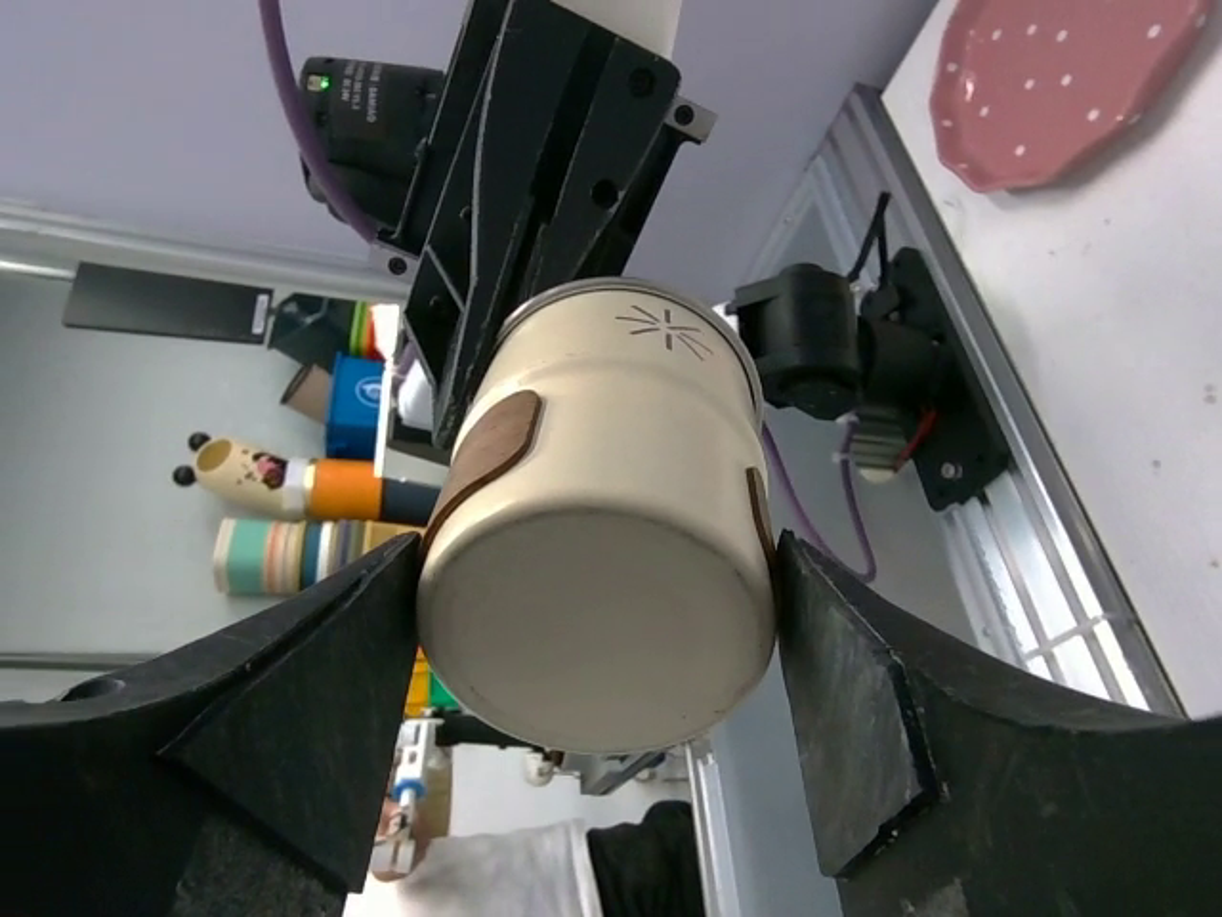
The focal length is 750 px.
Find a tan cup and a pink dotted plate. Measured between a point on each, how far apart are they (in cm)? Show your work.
Tan cup: pixel (596, 606), depth ~ 12.4 cm
Pink dotted plate: pixel (1041, 81), depth ~ 45.4 cm
Gap across the image ~ 36.3 cm
Depth gap = 45.4 - 12.4 = 33.0 cm
Straight-line distance = sqrt(gap across the image**2 + depth gap**2) = sqrt(36.3**2 + 33.0**2) = 49.1 cm
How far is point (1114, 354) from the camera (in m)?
0.40
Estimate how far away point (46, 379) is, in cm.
269.1
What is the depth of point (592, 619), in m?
0.12
